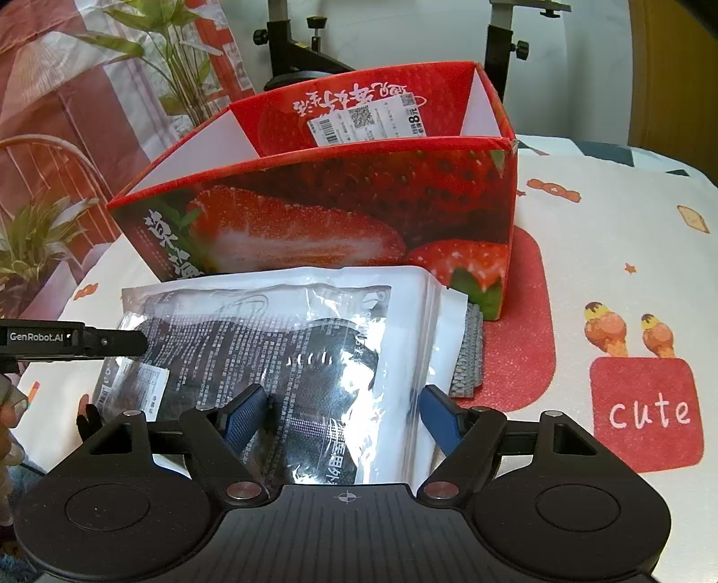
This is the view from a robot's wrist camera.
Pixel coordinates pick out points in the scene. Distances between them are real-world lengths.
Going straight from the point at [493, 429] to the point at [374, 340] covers 0.08 metres.
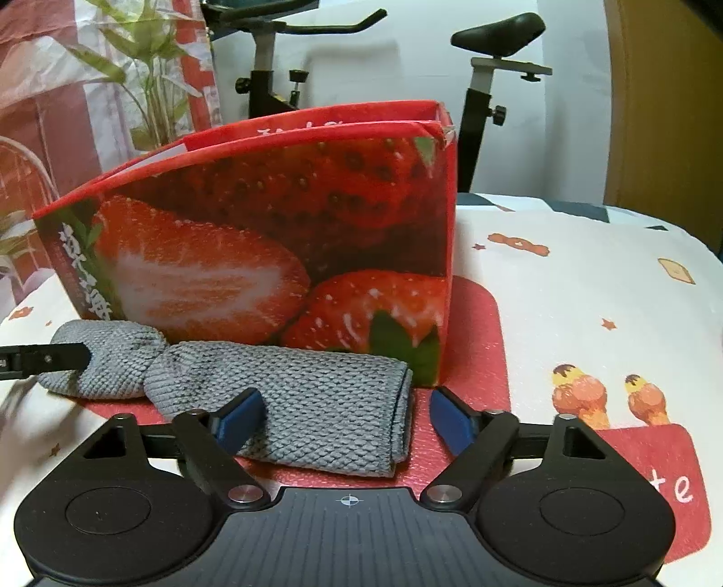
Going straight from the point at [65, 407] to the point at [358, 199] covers 0.25 metres.
